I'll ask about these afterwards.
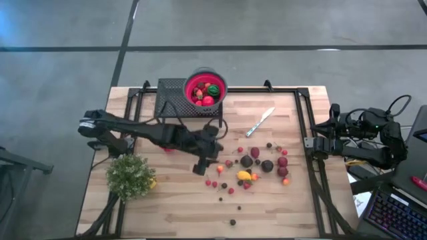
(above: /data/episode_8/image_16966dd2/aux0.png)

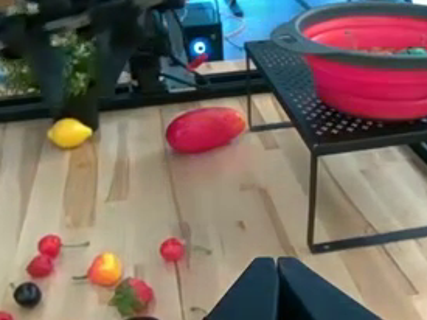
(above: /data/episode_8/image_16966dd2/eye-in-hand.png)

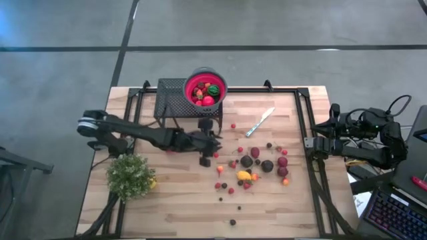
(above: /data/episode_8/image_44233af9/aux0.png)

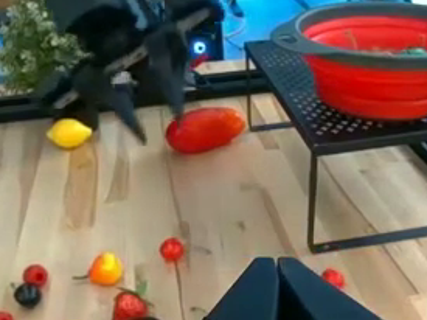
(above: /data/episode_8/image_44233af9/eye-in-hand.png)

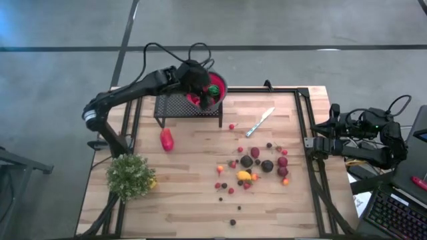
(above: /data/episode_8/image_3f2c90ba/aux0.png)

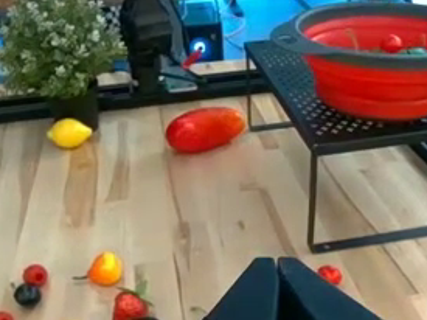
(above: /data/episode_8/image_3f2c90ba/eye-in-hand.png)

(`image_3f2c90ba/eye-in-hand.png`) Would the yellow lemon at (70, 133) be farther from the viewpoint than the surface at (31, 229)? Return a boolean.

True

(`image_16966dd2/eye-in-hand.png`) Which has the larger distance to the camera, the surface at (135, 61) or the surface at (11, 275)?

Probably the surface at (135, 61).

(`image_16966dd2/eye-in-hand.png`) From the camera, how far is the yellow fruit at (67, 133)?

The camera is 765 mm from the yellow fruit at (67, 133).

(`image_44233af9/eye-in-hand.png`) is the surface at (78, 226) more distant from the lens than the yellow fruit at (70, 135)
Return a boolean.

False

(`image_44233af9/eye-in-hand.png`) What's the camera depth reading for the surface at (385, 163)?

Roughly 691 mm.

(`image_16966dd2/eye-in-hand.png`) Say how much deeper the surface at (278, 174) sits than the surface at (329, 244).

Around 136 mm deeper.

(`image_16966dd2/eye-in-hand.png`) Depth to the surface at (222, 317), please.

Depth: 74 mm.

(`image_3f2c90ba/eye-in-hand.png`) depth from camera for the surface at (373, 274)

Its depth is about 503 mm.

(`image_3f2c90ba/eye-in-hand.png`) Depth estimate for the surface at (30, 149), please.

Estimated at 793 mm.

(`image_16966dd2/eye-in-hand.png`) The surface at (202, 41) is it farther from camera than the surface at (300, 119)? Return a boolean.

True

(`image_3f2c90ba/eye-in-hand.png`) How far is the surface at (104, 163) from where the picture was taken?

It's 739 mm away.

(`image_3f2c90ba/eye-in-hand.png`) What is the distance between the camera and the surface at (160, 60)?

I'd say 889 mm.

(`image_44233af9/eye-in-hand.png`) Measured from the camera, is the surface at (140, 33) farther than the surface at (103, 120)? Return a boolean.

False

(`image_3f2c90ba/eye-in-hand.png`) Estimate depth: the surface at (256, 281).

I'd say 89 mm.

